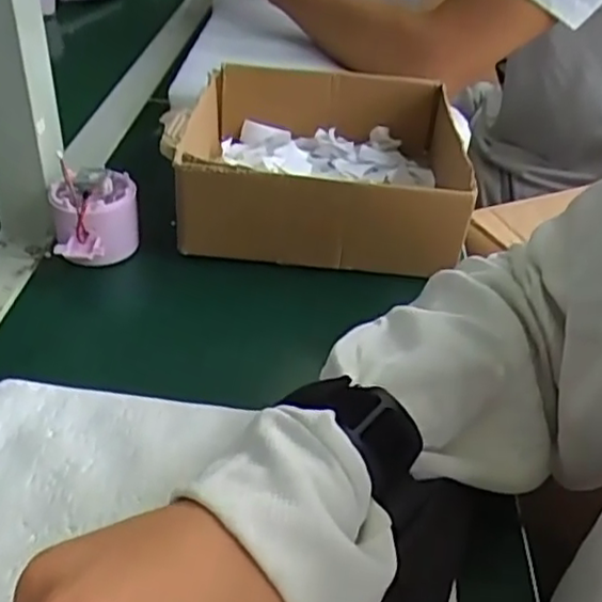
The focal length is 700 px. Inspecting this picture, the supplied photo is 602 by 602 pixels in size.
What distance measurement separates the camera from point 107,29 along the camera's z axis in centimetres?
98.9

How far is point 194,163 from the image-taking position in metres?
0.443

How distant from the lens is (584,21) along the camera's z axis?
65.8 cm

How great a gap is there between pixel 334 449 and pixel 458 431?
7.7 centimetres

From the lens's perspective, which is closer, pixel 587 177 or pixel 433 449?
pixel 433 449

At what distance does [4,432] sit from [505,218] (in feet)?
1.331

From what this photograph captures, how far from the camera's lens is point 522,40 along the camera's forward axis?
0.697 meters

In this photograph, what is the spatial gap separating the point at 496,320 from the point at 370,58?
0.530m

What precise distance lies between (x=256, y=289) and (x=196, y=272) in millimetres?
44

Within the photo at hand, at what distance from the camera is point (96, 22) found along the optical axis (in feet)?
3.166

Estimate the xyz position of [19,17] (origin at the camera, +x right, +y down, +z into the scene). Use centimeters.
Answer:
(-16.7, -16.9, 41.0)

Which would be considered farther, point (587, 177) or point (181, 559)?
point (587, 177)

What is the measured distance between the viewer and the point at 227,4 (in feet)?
2.933

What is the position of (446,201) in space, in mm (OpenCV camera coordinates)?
(95, -65, 450)

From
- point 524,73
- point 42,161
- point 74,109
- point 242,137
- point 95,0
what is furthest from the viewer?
point 74,109

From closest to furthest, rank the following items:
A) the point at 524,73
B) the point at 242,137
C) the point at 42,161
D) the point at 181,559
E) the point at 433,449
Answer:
the point at 181,559
the point at 433,449
the point at 42,161
the point at 242,137
the point at 524,73

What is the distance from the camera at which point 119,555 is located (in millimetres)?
208

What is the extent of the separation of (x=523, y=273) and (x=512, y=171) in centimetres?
62.0

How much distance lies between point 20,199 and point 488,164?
2.049ft

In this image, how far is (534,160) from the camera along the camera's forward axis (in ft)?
2.881

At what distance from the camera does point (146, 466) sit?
0.340 m

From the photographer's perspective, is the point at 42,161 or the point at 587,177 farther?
the point at 587,177

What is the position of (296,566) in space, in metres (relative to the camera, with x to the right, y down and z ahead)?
(-0.001, 0.083, 0.222)
